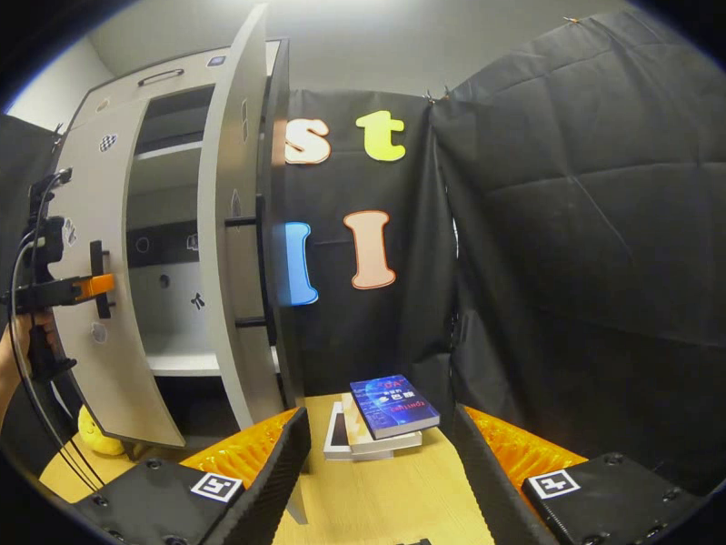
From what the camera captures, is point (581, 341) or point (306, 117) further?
point (306, 117)

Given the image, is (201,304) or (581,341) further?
(201,304)

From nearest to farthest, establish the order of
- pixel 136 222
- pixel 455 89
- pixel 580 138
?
pixel 580 138 < pixel 136 222 < pixel 455 89

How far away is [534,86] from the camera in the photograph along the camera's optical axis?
508 mm

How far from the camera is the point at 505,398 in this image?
32.41 inches

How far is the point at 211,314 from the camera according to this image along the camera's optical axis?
190 millimetres

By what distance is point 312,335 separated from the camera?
3.305 ft

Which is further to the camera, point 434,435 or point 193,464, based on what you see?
point 434,435

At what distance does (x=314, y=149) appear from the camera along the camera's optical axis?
3.299 feet

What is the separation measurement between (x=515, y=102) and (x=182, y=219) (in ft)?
3.093

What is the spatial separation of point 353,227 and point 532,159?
65.3cm

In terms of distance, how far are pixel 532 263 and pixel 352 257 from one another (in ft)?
1.998

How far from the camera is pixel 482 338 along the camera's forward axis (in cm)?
94.0

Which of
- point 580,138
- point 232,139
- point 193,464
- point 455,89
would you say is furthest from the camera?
point 455,89

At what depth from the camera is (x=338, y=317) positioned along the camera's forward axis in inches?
40.64

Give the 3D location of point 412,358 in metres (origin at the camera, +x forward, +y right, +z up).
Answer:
(1.079, 0.189, -0.380)

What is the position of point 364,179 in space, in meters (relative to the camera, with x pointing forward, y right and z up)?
(1.043, 0.003, 0.393)

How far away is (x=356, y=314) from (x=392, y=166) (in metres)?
0.651

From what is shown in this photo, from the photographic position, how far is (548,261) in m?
0.588

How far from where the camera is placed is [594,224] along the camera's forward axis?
1.437ft

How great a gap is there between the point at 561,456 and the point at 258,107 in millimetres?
530

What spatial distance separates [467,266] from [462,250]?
0.214 feet

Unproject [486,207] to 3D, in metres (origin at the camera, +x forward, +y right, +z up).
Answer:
(0.798, 0.364, 0.223)
